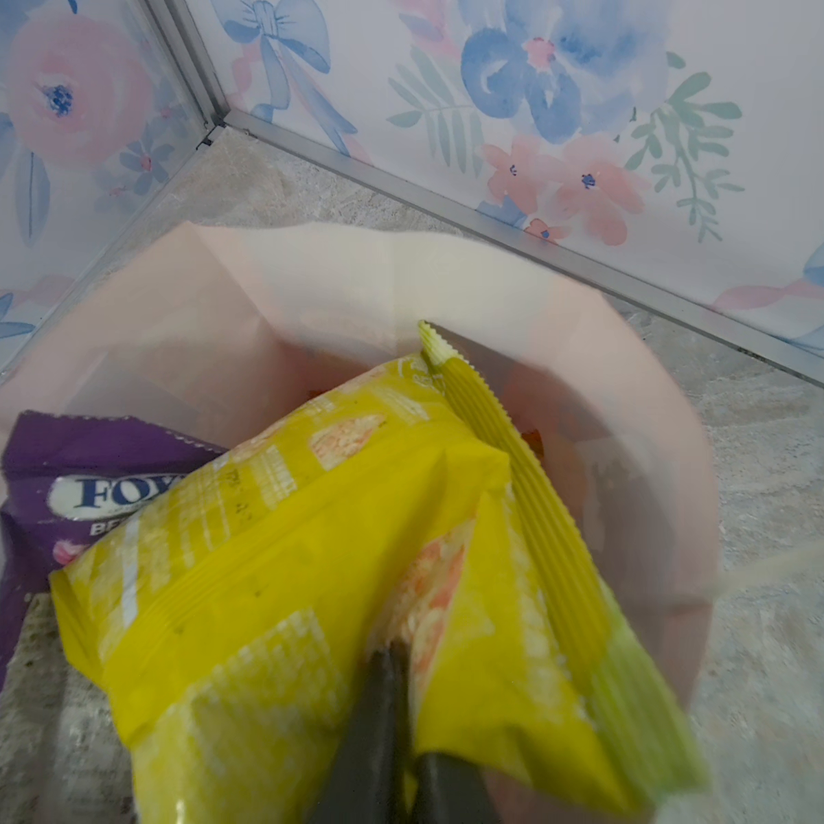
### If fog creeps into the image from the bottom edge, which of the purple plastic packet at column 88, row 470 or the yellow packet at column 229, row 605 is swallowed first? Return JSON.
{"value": "the yellow packet"}

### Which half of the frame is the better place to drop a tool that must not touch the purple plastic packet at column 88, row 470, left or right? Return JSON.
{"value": "right"}

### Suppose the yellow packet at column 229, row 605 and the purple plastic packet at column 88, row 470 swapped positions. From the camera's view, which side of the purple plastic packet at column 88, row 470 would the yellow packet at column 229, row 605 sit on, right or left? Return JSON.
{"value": "left"}

